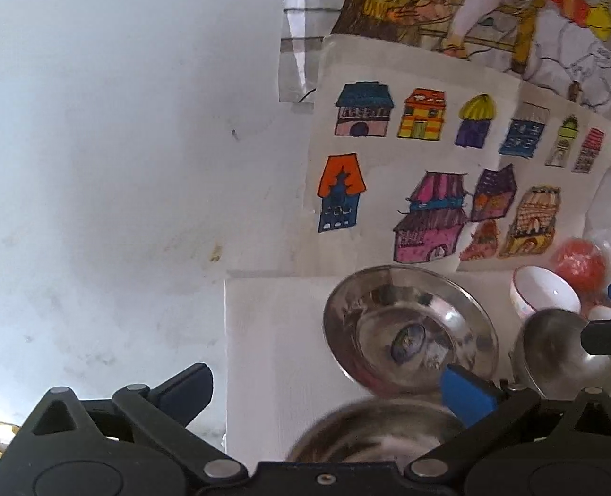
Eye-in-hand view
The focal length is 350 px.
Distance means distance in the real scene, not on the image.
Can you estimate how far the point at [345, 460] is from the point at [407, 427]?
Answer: 49 mm
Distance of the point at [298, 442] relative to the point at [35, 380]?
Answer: 533 mm
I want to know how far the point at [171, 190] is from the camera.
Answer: 297 mm
